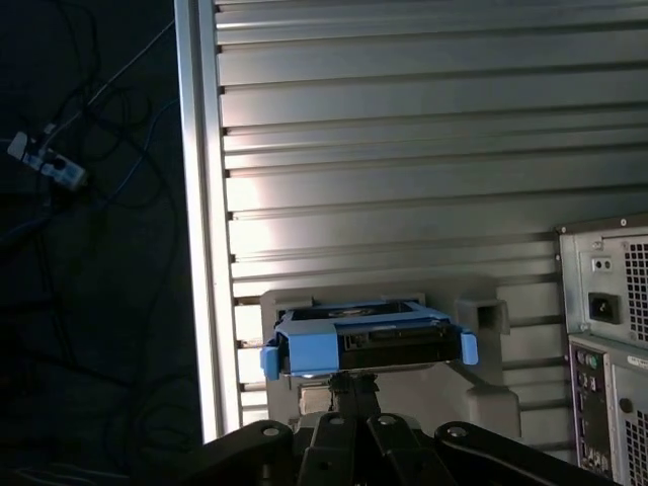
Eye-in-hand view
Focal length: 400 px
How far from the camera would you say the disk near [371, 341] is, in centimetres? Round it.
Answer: Somewhere near 22 centimetres.
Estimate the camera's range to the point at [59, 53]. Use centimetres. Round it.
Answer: 116 centimetres.
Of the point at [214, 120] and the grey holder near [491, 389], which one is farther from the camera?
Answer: The point at [214, 120], by depth.
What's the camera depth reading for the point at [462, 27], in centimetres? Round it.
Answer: It's about 38 centimetres away.
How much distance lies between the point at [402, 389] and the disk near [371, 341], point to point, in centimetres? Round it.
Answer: It comes to 17 centimetres.
